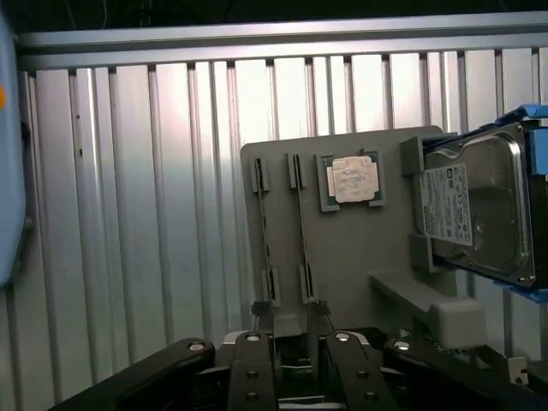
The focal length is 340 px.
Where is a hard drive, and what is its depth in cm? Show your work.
Location: (484, 216)
Opposite edges: (481, 132), (481, 273)
Size in the image = 273 - 132 = 141 px
Real size ~ 10.1 cm
Distance = focal length * real size / size in the image = 340 * 10.1 / 141 = 24.4 cm
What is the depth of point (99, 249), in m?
0.339
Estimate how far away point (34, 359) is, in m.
0.337
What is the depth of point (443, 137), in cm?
29.9
